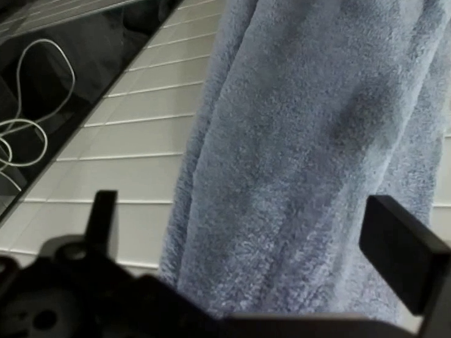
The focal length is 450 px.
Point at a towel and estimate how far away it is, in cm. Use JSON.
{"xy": [305, 142], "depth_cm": 23.8}
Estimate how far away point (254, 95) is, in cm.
28.0
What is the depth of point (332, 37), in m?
0.29
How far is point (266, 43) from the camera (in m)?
0.32
